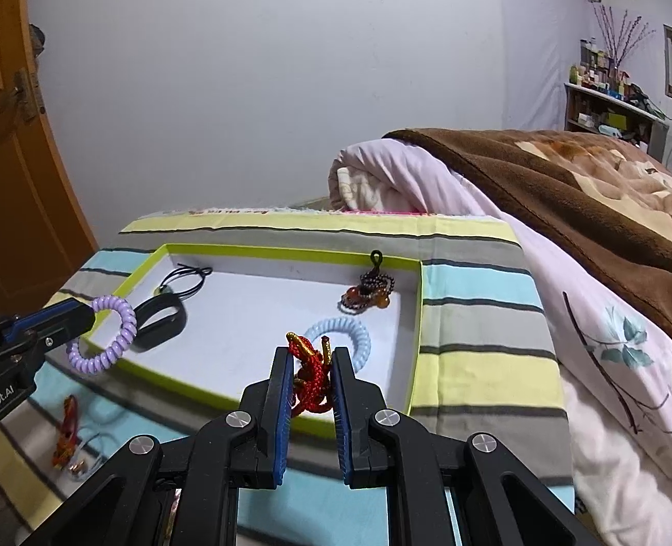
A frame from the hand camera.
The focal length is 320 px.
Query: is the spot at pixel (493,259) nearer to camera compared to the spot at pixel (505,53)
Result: yes
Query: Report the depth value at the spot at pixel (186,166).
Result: It's 112.6cm away.
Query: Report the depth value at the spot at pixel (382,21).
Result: Its depth is about 100.4cm.
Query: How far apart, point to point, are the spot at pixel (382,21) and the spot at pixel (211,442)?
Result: About 145.7cm, straight-line.
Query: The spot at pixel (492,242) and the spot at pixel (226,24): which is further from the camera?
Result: It would be the spot at pixel (226,24).
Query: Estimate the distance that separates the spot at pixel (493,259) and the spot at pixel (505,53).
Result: I get 166.2cm.
